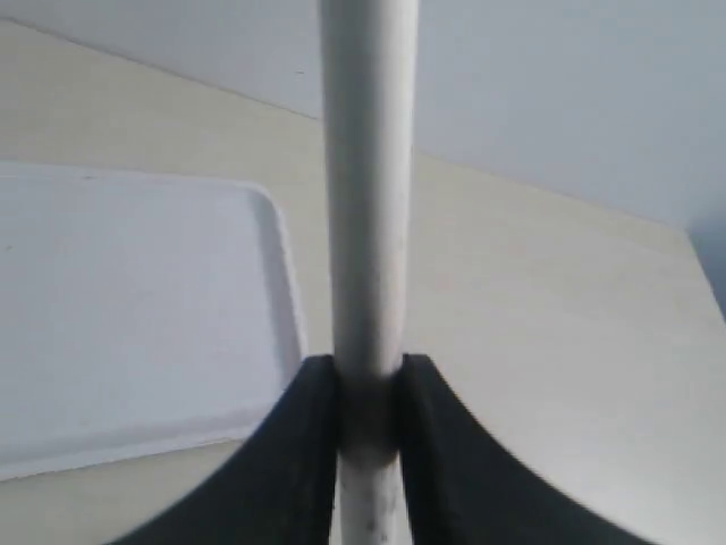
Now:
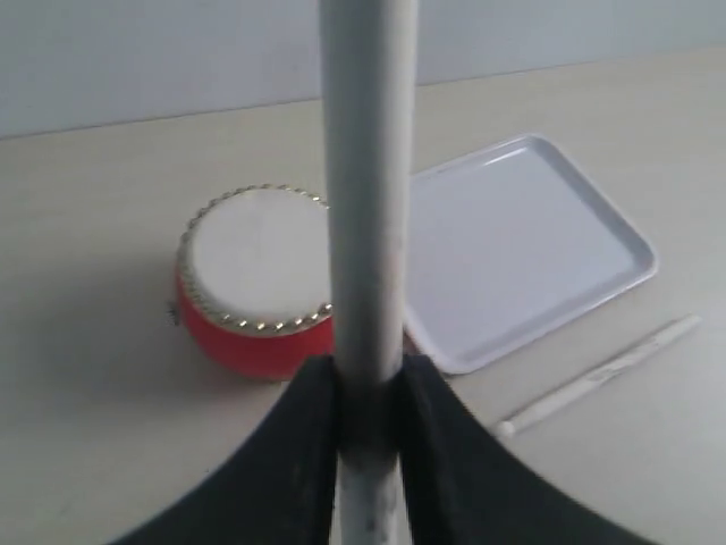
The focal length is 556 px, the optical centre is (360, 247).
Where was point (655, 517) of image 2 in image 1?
out of view
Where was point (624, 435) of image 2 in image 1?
out of view
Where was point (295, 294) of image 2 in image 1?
out of view
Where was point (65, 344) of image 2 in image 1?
out of view
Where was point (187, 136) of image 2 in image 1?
out of view
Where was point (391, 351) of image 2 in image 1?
moved
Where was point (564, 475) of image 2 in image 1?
out of view
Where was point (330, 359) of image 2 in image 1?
on the gripper
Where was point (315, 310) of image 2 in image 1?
out of view
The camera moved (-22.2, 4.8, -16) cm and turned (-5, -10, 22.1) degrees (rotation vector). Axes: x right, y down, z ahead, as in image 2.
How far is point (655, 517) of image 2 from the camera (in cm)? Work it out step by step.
In image 1: out of view, so can't triangulate
Depth by eye ≈ 41.2 cm
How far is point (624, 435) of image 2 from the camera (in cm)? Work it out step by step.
In image 1: out of view, so can't triangulate
Depth by eye ≈ 44.3 cm
